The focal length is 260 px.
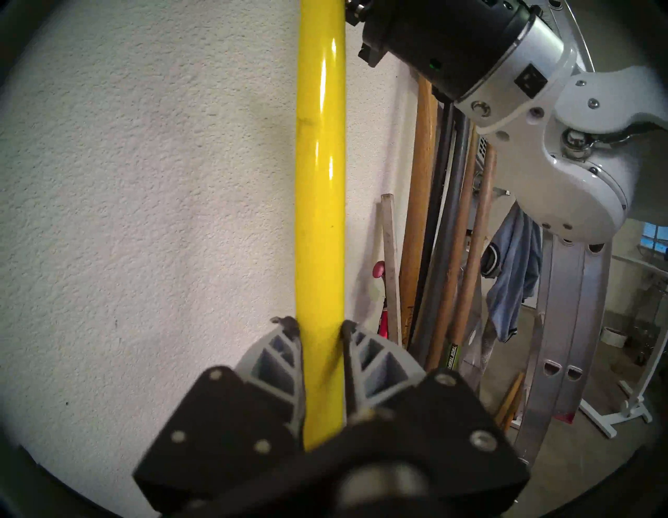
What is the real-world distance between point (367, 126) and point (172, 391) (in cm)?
43.5

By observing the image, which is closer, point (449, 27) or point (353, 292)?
point (449, 27)

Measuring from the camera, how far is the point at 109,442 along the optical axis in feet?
0.59

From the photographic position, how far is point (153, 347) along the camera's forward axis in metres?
0.21

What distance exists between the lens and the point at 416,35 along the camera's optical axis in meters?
0.12

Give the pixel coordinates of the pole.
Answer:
(320,217)

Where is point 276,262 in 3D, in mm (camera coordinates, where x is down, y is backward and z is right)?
(6, -307, -67)

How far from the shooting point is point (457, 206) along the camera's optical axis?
589 millimetres

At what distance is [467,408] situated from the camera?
0.06 m

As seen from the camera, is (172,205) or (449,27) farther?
(172,205)

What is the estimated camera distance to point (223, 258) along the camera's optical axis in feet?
0.82

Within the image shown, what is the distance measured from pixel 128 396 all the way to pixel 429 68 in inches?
13.49

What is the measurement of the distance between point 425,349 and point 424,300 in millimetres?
114

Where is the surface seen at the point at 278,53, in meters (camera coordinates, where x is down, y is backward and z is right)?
(-0.210, -0.235, -0.054)

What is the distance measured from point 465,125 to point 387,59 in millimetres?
296

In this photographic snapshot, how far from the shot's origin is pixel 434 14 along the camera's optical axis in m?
0.10

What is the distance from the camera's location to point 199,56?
0.585 feet

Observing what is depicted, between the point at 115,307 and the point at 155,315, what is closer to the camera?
the point at 115,307
